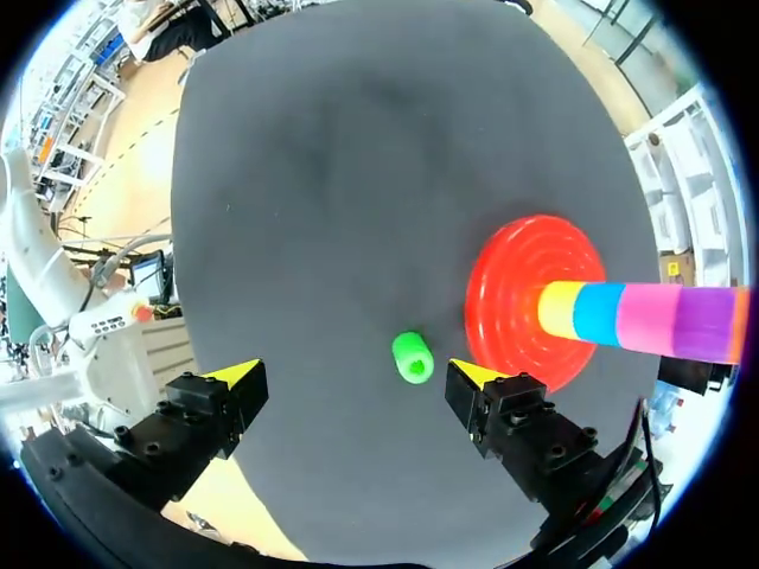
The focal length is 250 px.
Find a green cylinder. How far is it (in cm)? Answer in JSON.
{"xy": [414, 357], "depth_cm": 15.1}
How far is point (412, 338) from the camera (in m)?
0.19
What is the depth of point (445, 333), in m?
0.20
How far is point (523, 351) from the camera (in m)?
0.17
